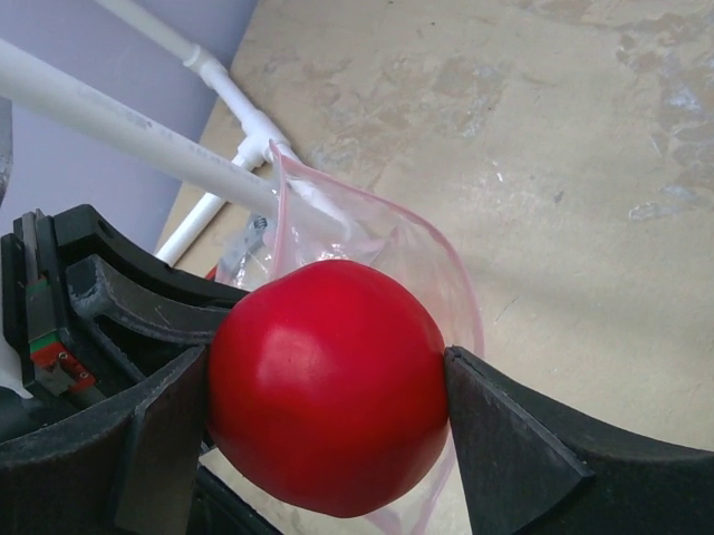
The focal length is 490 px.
Q: Could you estimate how far point (x=292, y=101) is from the camera, in centimeters?
A: 58.1
Q: Any idea how far point (x=656, y=193) is from point (x=106, y=511), in centimeters?
A: 39.7
Q: So how far away from us is point (x=94, y=460) in this picture, in centimeters?
A: 7.2
Q: Which one is less deep in the scene, point (x=656, y=193) or point (x=106, y=511)?
A: point (x=106, y=511)
Q: depth check: point (x=582, y=420) vs point (x=368, y=435), which is farther
A: point (x=368, y=435)
